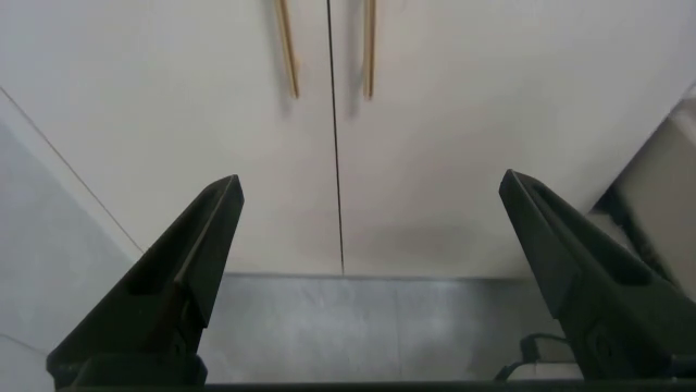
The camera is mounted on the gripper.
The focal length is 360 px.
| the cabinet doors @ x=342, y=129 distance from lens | 16.6 inches |
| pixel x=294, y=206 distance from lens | 21.1 inches |
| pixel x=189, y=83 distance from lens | 14.9 inches |
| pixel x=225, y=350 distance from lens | 28.6 inches |
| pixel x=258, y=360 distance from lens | 28.1 inches |
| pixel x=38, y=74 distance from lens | 14.8 inches |
